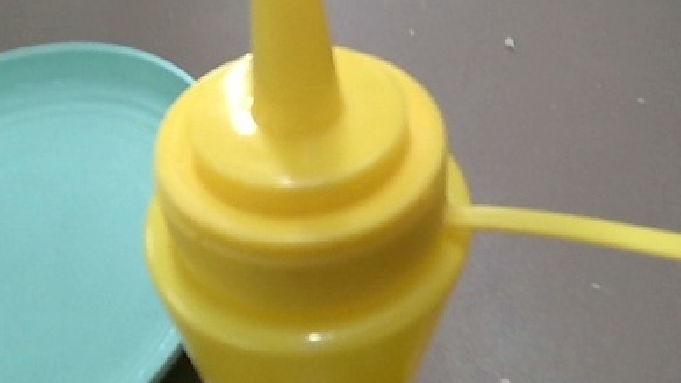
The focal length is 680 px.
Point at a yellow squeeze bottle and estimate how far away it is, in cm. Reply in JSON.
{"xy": [306, 257], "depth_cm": 6.6}
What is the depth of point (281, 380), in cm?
7.8
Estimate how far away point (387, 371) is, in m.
0.081
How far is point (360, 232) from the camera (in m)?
0.066
